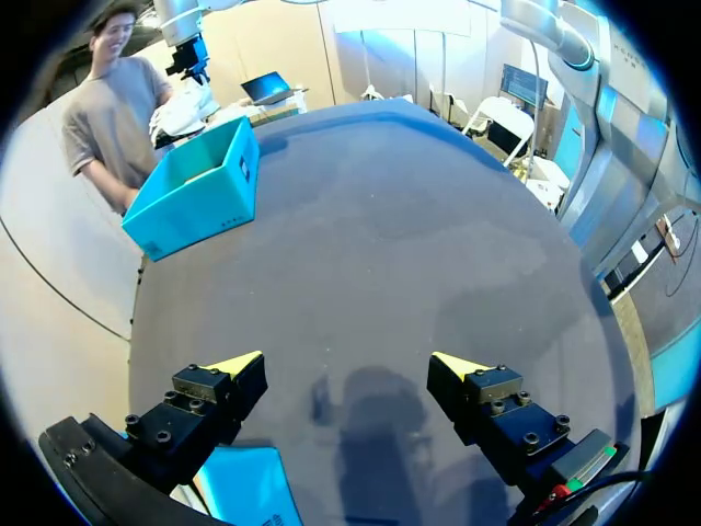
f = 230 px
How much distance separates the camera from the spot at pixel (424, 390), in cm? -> around 24 cm
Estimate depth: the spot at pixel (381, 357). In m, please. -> around 0.27 m
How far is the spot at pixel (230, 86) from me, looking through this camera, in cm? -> around 153 cm
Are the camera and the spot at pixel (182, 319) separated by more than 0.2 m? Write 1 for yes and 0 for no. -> 1
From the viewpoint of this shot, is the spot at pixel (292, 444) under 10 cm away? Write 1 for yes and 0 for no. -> 0
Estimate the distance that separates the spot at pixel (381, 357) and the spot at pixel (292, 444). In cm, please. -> around 16 cm
